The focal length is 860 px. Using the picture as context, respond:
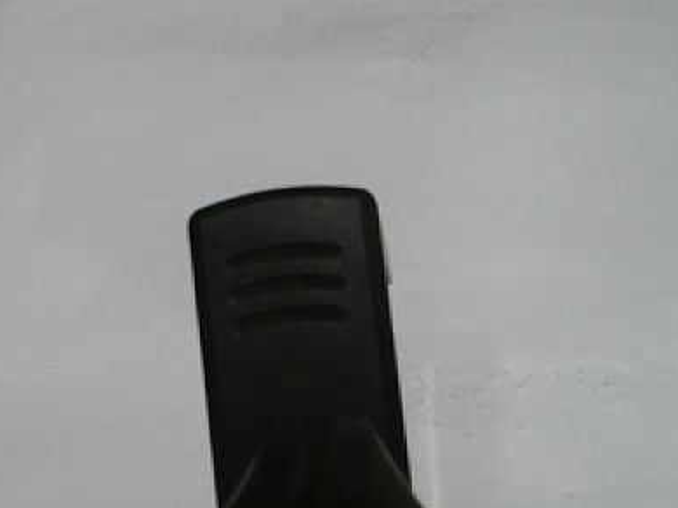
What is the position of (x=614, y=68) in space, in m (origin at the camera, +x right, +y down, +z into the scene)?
(0.075, -0.051, 0.239)

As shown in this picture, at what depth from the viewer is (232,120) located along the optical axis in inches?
9.85

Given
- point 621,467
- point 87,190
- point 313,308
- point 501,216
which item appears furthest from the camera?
point 87,190

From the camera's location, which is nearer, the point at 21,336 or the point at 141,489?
the point at 141,489

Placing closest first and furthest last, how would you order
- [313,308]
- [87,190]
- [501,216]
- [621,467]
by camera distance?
[313,308] → [621,467] → [501,216] → [87,190]

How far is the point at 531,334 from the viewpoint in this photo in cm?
21.3

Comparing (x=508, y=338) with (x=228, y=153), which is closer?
(x=508, y=338)

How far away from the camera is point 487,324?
216mm

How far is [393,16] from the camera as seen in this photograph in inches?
10.15

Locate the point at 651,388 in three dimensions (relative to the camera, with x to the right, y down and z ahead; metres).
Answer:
(0.073, 0.032, 0.205)

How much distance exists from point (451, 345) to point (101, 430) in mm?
91

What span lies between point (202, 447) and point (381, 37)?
0.128 meters

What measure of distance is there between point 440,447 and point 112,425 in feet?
0.271

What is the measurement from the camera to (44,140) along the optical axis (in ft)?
0.843

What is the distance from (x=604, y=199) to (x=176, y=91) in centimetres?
12.6

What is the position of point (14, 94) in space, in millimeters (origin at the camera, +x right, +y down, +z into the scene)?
(-100, -49, 266)

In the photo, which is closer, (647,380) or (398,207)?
(647,380)

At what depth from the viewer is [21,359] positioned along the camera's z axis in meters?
0.228

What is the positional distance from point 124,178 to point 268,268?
12.3 centimetres

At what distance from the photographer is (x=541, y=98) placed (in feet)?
0.784

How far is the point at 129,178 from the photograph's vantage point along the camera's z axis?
0.247 metres

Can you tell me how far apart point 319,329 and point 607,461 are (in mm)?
97

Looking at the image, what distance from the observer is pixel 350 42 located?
0.256 metres
